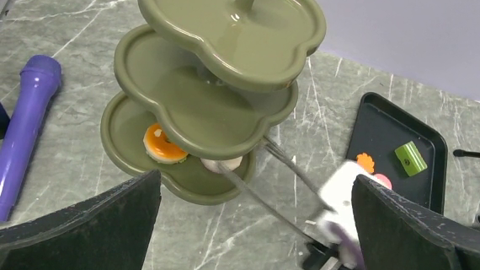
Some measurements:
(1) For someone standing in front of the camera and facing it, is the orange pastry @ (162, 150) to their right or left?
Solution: right
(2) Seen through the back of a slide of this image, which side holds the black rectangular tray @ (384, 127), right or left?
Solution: left
